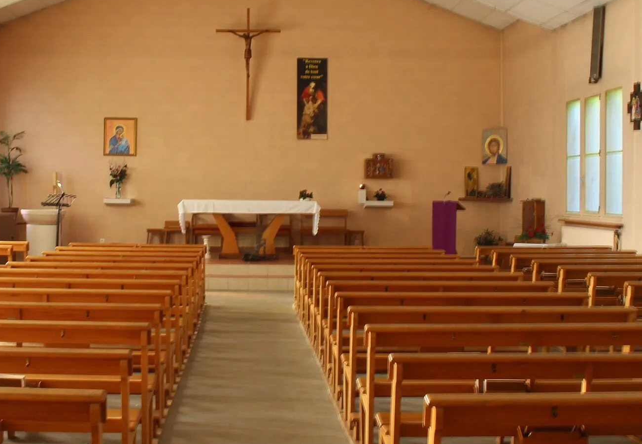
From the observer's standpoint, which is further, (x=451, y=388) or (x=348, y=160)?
(x=348, y=160)

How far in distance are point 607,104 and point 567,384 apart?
7431mm

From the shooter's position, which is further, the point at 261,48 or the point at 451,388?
the point at 261,48

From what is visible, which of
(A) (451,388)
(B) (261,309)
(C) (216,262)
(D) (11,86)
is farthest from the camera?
(D) (11,86)

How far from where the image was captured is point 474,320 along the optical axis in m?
3.93

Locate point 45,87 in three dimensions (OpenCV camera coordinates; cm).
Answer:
(-460, -225, 1261)

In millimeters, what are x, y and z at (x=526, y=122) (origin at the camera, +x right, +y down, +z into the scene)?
(3201, -1564, 12471)

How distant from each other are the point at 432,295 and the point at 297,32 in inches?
367

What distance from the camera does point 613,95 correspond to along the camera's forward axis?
32.9 ft

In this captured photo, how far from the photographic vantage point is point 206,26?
42.2ft

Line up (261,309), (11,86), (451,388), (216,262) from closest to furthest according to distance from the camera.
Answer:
(451,388) < (261,309) < (216,262) < (11,86)

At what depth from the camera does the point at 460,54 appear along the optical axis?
13.3 m

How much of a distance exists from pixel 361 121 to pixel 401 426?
1048 cm

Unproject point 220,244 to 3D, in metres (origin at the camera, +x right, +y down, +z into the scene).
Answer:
(-1.69, 0.37, 13.00)

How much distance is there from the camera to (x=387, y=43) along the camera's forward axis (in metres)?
13.1

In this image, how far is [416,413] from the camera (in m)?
3.28

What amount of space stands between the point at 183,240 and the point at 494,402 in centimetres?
1097

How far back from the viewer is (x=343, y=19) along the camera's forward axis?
13.1 meters

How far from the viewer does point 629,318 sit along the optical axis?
144 inches

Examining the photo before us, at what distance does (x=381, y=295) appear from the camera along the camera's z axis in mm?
4399

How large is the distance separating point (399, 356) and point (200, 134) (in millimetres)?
10614

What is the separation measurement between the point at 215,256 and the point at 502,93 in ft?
18.7

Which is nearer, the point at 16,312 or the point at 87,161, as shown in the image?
the point at 16,312
